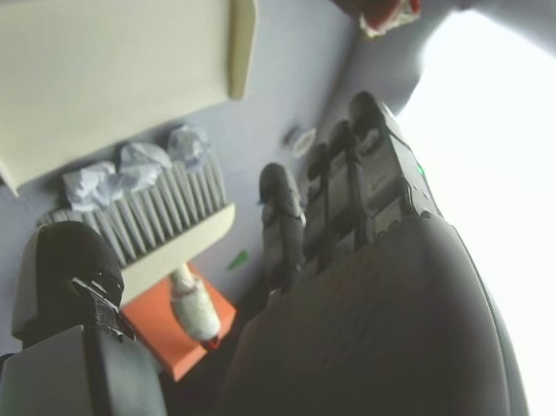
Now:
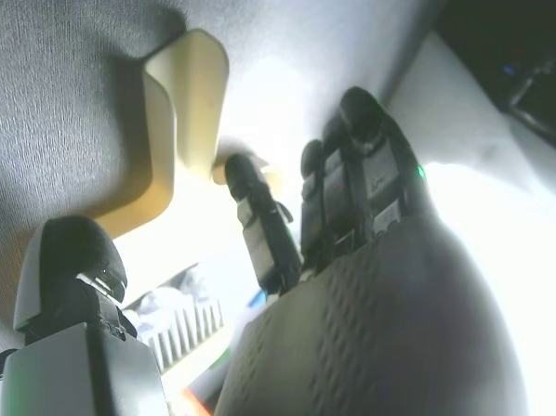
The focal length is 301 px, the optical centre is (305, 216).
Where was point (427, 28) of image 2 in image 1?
out of view
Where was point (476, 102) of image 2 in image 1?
out of view
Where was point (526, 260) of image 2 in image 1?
out of view
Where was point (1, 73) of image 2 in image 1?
out of view
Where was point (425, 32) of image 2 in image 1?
out of view
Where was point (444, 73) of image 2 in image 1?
out of view
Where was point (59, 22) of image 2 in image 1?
out of view
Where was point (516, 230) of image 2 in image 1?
[550, 87]
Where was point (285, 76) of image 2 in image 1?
out of view
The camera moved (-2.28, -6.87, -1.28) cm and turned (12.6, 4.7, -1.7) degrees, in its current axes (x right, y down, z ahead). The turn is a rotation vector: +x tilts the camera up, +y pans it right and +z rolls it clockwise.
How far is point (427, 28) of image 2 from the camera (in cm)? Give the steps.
Match in image 1: out of view, so can't triangulate
Estimated depth ≈ 30.1 cm
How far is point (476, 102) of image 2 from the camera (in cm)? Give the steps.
Match in image 1: out of view, so can't triangulate
Estimated depth ≈ 30.2 cm
